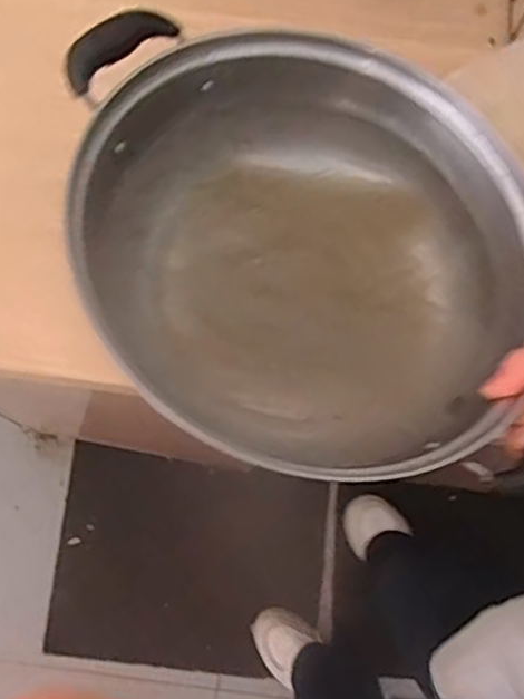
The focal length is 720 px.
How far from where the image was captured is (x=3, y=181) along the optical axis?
0.60 m

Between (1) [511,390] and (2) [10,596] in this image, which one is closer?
(1) [511,390]

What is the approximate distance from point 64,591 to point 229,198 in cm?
92.5

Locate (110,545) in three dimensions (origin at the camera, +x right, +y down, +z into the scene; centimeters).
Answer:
(-25.6, 33.5, 119.4)

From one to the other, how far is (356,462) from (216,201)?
180 millimetres

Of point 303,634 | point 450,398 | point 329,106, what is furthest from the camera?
point 303,634

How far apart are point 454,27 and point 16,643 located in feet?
3.49

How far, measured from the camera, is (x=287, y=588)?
117.3cm

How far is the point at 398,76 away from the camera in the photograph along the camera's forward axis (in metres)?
0.45

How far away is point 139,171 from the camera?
432mm

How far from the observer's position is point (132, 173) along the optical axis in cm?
43.1

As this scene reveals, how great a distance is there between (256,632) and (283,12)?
887mm

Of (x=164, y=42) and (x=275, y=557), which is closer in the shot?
(x=164, y=42)

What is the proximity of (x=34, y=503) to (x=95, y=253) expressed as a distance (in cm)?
90.3

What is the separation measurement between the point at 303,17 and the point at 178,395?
1.335ft

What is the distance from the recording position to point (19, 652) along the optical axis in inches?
44.29

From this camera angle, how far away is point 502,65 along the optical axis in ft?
1.83

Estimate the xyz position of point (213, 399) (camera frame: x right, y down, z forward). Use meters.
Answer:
(-0.028, 0.030, 0.411)

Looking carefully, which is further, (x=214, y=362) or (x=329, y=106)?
(x=329, y=106)

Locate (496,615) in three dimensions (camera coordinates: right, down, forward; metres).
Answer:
(0.155, 0.176, 0.462)

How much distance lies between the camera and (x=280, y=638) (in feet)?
3.67

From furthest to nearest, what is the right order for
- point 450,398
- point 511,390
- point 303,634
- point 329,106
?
point 303,634, point 329,106, point 450,398, point 511,390

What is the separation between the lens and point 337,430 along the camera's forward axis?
1.365 ft
